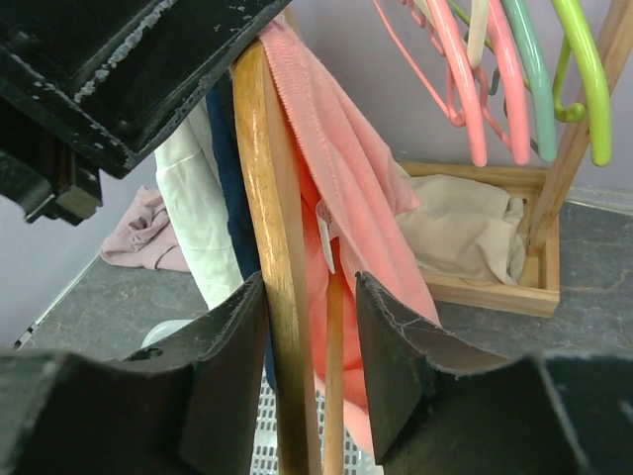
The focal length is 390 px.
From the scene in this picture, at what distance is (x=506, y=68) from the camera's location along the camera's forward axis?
8.88 inches

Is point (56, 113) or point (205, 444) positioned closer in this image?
point (205, 444)

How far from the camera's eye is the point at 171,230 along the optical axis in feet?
2.58

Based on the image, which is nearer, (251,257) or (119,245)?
(251,257)

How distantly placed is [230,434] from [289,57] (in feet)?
0.38

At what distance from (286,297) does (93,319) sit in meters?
0.75

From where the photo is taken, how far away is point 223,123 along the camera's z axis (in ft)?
0.87

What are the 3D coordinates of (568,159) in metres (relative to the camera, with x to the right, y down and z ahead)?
(0.278, -0.087, 0.423)

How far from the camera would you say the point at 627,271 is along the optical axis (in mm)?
547

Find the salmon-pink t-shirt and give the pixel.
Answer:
(341, 189)

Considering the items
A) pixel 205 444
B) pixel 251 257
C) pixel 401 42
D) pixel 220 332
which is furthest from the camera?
pixel 401 42

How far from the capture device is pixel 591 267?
56.2 centimetres

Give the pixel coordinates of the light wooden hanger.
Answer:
(269, 198)

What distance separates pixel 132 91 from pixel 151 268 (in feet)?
2.32

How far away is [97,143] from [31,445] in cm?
9.5

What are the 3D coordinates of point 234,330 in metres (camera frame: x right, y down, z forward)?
(-0.019, 0.022, 0.091)

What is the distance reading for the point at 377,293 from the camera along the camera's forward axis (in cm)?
12.2

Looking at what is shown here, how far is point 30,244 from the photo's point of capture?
773mm

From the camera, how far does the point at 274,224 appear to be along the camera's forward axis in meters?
0.13
